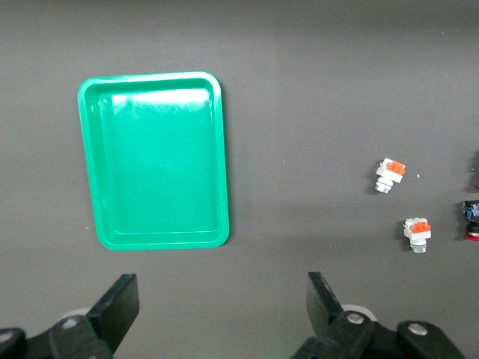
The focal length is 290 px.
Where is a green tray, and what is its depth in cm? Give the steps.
Pixel: (152, 127)
Endpoints: (148, 75), (158, 248)
Size in pixels = sqrt((158 - 148)^2 + (248 - 75)^2) = 173 px
Physical size ≈ 32.9 cm
Depth = focal length * physical size / size in pixels = 290 * 32.9 / 173 = 55.2 cm
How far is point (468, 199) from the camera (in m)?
0.565
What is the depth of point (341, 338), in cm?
9.4
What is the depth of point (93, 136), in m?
0.550
